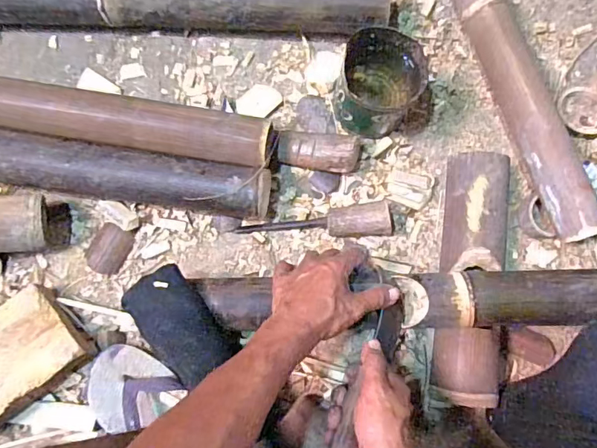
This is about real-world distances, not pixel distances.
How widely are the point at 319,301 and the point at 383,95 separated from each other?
306 mm

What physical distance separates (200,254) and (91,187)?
0.511 feet

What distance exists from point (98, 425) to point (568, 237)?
611 mm

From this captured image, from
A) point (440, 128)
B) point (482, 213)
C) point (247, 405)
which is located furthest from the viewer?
point (440, 128)

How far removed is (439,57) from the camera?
650 mm

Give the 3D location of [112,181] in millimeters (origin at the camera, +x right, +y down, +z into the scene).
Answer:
(-228, -52, 595)

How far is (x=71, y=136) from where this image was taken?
0.614 m

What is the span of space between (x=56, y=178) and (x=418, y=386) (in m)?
0.521

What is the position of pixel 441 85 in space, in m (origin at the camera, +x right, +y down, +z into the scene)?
(0.195, -0.189, 0.639)

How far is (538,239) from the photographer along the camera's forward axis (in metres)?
0.605

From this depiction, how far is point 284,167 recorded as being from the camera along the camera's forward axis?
642mm

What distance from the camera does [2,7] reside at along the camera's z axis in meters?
0.670

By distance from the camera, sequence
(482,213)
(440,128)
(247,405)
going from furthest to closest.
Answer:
(440,128) > (482,213) > (247,405)

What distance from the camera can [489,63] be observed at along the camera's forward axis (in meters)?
0.597

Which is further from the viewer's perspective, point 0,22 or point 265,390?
point 0,22

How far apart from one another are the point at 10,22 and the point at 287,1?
39.3 centimetres

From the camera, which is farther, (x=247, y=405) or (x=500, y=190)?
(x=500, y=190)

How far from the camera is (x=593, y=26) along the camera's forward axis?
642 millimetres

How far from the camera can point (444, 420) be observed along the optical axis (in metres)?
0.600

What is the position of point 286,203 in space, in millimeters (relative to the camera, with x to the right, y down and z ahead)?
(-15, -27, 634)

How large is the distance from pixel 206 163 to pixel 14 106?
0.250 metres

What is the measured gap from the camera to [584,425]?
521 millimetres

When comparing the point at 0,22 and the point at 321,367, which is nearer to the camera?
the point at 321,367
